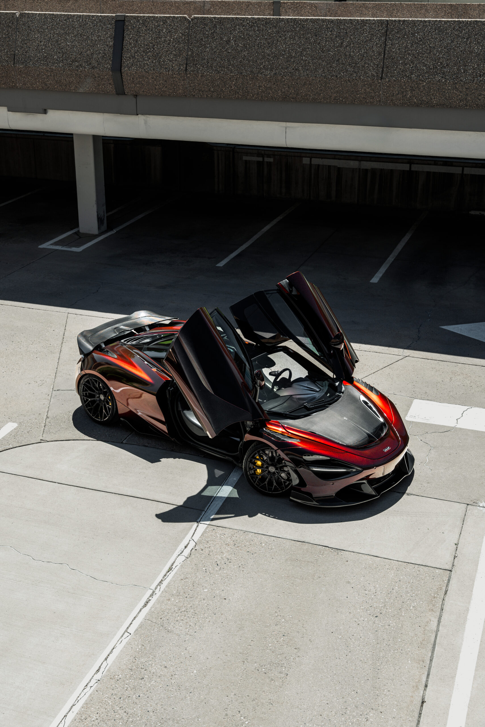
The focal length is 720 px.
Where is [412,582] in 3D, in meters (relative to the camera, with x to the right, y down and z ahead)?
(1.46, 1.89, 6.22)

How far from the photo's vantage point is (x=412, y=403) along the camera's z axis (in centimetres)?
928

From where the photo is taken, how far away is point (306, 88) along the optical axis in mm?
12891

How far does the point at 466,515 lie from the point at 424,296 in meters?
6.91

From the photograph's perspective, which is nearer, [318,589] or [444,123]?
[318,589]

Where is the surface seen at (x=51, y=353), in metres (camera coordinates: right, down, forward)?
(-2.85, -0.14, 10.81)

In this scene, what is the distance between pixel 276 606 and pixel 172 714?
4.28 feet

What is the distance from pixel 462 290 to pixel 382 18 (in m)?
4.99

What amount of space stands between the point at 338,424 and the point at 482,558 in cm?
180

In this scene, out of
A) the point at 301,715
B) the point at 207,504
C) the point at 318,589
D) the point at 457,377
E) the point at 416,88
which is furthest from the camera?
the point at 416,88

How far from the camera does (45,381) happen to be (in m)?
9.91

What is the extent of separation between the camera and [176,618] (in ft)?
19.1

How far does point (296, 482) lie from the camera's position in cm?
705

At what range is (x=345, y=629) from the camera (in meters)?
5.74

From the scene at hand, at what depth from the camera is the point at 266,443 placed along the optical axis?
7074 mm

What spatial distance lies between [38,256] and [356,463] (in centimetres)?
1078

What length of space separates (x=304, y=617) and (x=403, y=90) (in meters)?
9.57

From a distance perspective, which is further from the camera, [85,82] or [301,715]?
[85,82]

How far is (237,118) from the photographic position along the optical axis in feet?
44.8

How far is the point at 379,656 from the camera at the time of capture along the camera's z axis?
18.0 feet

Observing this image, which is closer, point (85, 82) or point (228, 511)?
point (228, 511)

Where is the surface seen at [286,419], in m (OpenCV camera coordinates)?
(0.45, 0.57, 7.27)

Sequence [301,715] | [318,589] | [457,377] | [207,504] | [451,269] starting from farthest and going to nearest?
1. [451,269]
2. [457,377]
3. [207,504]
4. [318,589]
5. [301,715]
